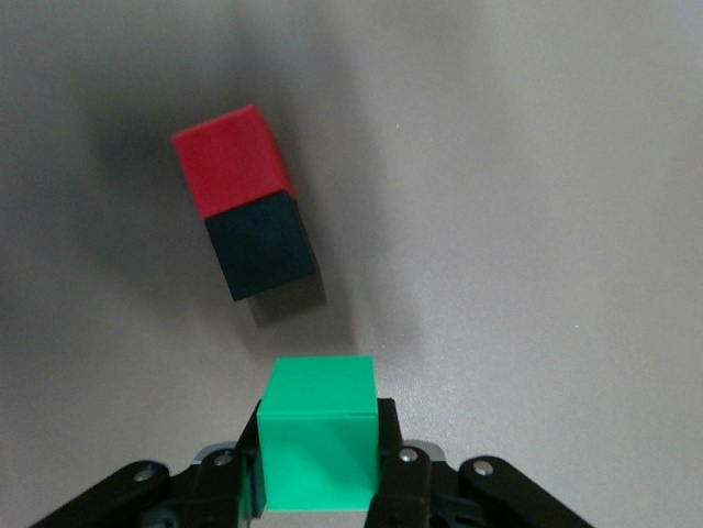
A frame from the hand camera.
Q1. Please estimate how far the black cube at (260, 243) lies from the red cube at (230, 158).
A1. 3.4 centimetres

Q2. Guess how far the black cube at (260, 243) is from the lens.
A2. 16.3 centimetres

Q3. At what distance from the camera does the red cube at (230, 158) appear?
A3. 16.2 centimetres

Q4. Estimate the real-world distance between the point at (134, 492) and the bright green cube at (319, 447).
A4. 4.7 centimetres

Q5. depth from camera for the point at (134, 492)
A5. 10.1 centimetres

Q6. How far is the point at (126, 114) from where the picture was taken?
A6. 19.8 centimetres

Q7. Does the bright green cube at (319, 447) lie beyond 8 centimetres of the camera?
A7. Yep

